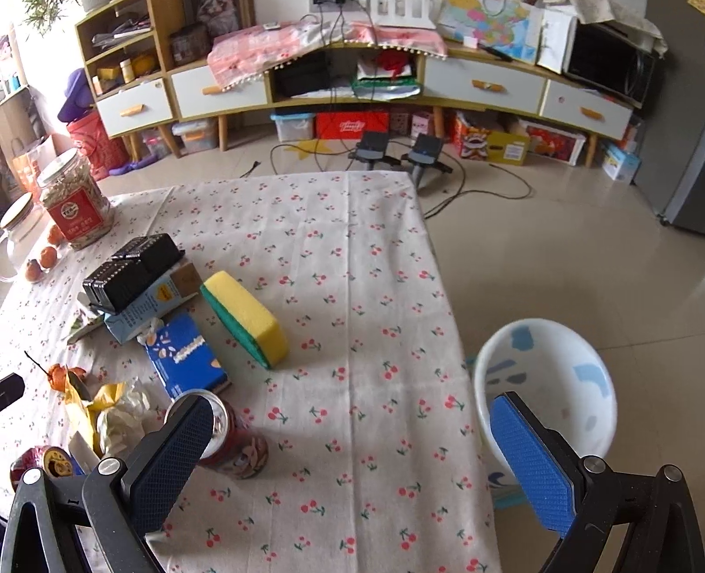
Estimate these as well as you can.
Please report the distance between the lens and the spot at x=172, y=514. Give it in cm.
=> about 20.1 cm
The spot at x=615, y=193 is how far from the camera (cm)?
=> about 109.2 cm
In this image, is the spot at x=241, y=444 over 31 cm away from the camera?
=> no
What is the depth value of the spot at x=124, y=143 (cm)?
=> about 113.1 cm
Which of the spot at x=585, y=167 or the spot at x=422, y=524 is the shorter distance from the camera?
=> the spot at x=422, y=524
What's the depth to the spot at x=130, y=475 (cm)?
=> about 5.7 cm
